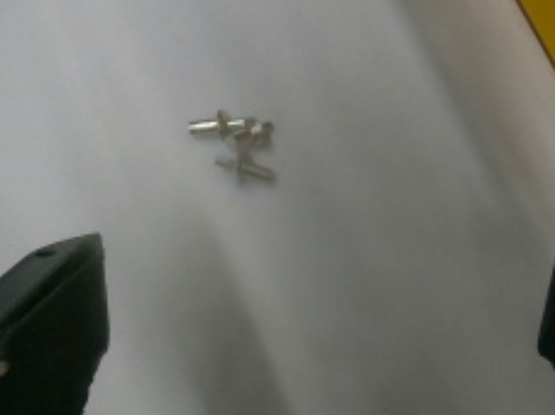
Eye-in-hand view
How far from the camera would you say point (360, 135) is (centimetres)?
16.9 cm
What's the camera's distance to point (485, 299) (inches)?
6.4 in
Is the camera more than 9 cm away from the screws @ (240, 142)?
Yes
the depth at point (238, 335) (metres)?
0.151 m
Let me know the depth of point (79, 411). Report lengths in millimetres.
81 mm
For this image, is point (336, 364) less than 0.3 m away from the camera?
Yes
